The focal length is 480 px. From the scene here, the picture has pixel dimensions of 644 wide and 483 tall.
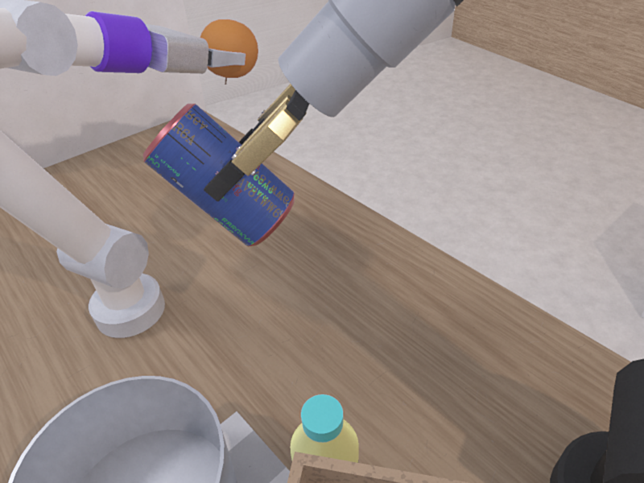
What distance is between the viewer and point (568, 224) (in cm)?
209.3

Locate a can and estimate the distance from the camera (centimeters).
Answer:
(201,159), 38.5 centimeters

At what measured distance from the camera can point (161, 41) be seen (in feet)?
1.786

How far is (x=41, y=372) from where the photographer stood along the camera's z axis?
569 mm

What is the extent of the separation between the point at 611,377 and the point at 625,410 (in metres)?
0.200

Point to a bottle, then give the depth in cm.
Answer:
(325, 431), 33.1 cm

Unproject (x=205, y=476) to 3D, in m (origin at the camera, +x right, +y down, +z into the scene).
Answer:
(-0.113, 0.228, 0.465)

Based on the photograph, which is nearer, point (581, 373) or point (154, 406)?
point (154, 406)

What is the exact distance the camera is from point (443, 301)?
0.628 metres

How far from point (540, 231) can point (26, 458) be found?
2.061 m

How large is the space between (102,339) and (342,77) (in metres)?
0.460

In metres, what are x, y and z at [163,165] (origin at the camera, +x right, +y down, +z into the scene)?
(-0.129, -0.062, 0.387)

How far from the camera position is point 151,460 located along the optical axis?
1.573ft

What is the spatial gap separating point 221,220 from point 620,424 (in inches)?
13.78

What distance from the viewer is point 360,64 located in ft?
1.101

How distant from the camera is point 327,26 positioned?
329 mm

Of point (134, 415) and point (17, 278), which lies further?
point (17, 278)

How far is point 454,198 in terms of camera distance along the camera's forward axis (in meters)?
2.268

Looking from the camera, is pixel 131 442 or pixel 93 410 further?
pixel 131 442
